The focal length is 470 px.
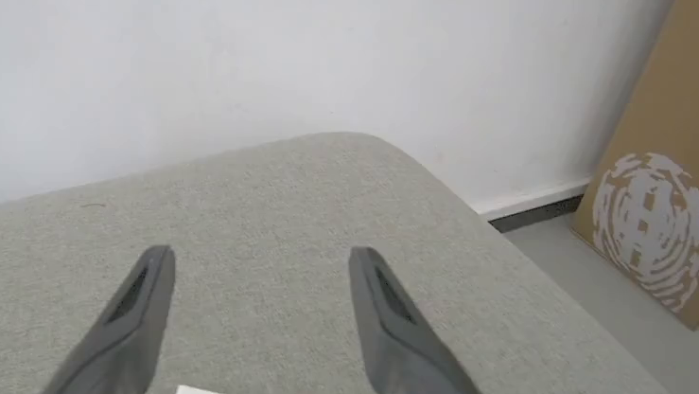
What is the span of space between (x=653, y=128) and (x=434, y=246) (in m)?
0.623

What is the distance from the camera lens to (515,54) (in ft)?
2.268

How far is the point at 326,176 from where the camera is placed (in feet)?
1.408

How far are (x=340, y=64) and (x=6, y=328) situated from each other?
1.454 ft

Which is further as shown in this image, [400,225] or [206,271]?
[400,225]

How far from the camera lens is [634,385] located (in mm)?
273

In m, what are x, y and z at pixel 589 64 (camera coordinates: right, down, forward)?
(0.357, -0.199, 0.772)

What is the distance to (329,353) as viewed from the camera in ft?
0.879

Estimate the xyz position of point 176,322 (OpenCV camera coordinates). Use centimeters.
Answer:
(-10.5, 7.7, 27.2)

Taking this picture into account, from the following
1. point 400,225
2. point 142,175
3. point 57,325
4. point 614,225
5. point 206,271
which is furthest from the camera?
point 614,225

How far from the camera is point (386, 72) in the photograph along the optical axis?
1.989 ft

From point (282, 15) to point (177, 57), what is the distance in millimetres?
122

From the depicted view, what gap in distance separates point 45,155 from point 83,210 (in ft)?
0.507

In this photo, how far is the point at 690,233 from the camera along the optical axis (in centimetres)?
76.8

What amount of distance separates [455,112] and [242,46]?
33.2cm

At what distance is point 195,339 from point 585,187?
89.4 cm

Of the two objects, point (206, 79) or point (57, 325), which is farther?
point (206, 79)

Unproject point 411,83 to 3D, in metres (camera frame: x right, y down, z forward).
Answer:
(0.079, -0.147, 0.636)

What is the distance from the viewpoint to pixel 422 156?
2.352 feet

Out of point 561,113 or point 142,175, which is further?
point 561,113

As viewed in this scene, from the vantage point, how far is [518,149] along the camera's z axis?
0.808m

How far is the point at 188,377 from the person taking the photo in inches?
9.58

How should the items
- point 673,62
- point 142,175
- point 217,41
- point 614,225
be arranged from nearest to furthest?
point 142,175, point 217,41, point 673,62, point 614,225
